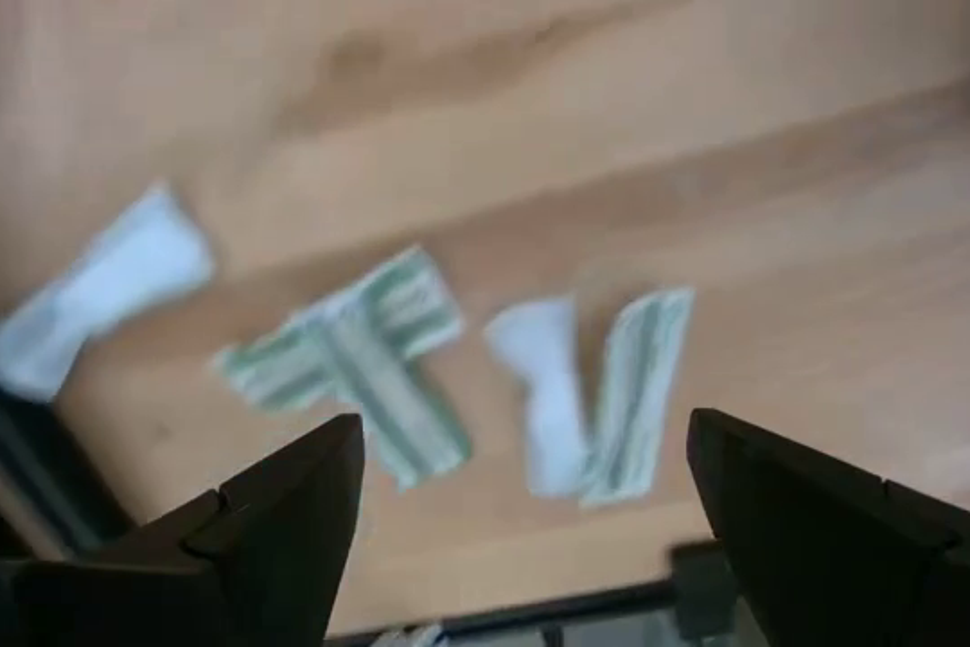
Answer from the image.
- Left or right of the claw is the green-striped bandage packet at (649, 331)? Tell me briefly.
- From what I can see, right.
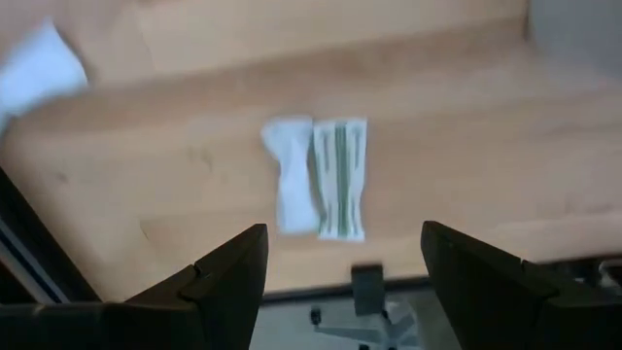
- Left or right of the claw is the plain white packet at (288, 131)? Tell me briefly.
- From what I can see, left.
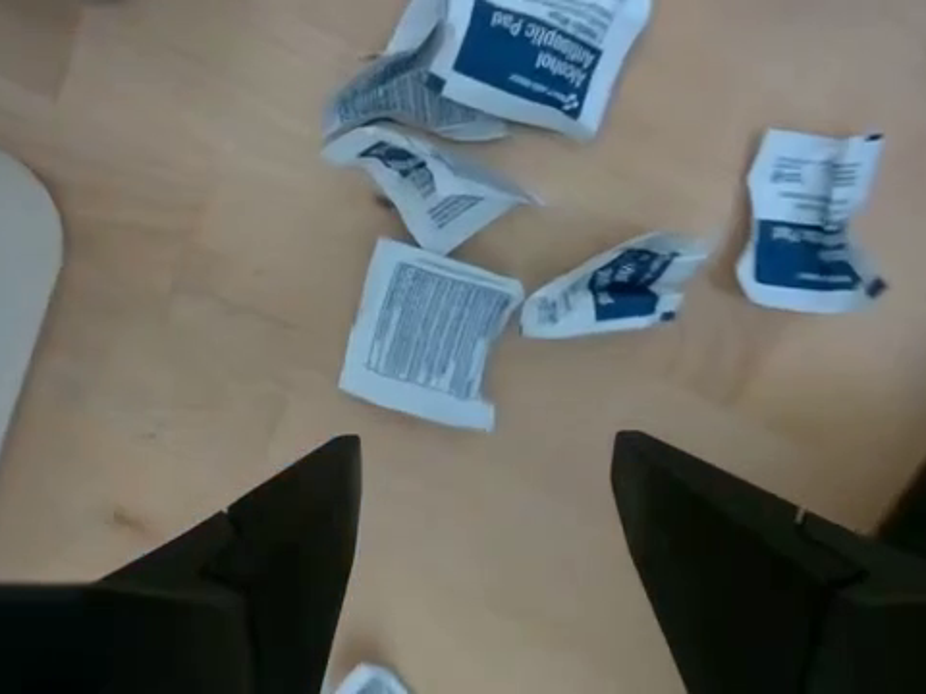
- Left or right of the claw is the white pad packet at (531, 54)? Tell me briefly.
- From what I can see, right.
